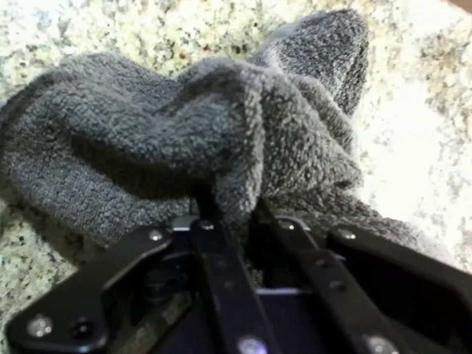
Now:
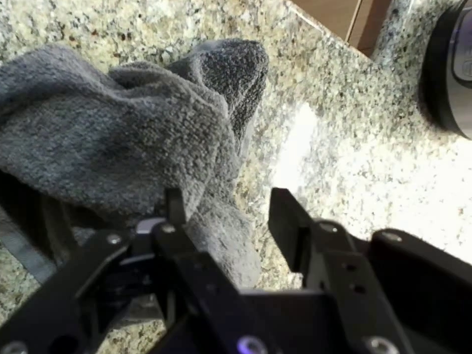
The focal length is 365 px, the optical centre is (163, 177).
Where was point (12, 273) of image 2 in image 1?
hidden
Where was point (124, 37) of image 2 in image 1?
[238, 50]
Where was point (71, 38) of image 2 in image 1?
[181, 56]
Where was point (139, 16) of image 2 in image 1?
[254, 25]
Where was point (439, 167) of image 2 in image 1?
out of view
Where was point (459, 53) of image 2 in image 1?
out of view
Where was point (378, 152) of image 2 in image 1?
out of view
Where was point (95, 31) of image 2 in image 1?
[207, 46]
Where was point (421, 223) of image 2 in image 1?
out of view
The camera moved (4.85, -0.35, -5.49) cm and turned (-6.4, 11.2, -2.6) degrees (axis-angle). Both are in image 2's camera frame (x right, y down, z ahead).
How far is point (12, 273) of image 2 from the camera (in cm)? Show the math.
In image 1: hidden, so can't triangulate
Depth by eye: about 34.2 cm
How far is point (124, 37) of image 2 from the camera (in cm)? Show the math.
In image 1: (238, 50)
Lens distortion: small
Corrected for the turn = (238, 50) rotated by (6.4, -11.2, 2.6) degrees = (174, 8)
Disparity in x = 174 - 124 = 50 px
Pixels from centre = 174 - 163 = 11 px
Depth = (focal length * move right - pixels from centre * move ahead) / disparity = (365 * 4.85 - 11 * (-5.49)) / 50 = (1770.25 - (-60.39)) / 50 = 1830.64 / 50 = 36.6 cm
